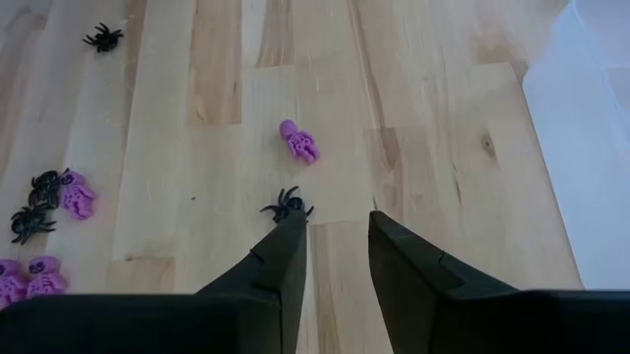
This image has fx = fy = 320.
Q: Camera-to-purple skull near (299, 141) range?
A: The purple skull near (299, 141) sits about 218 mm away.
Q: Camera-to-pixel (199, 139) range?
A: Pixel (199, 139) sits about 234 mm away.
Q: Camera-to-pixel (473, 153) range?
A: Pixel (473, 153) sits about 218 mm away.
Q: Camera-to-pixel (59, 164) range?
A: Pixel (59, 164) sits about 232 mm away.
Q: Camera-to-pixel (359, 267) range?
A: Pixel (359, 267) sits about 196 mm away.
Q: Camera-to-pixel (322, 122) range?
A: Pixel (322, 122) sits about 233 mm away.
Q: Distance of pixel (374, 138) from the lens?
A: The depth is 226 mm.
